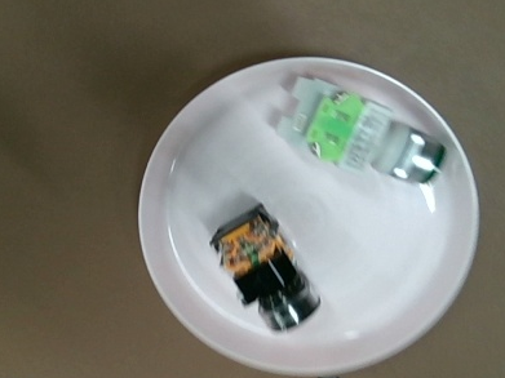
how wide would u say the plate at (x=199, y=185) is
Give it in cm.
Close to 18.5 centimeters.

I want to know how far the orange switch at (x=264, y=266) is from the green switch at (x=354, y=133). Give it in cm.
They're about 8.5 centimeters apart.

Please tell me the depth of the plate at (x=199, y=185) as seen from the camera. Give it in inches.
The depth is 11.7 inches.

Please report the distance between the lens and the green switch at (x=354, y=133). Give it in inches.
That's 9.7 inches.

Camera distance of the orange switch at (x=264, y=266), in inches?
I'd say 10.8 inches.

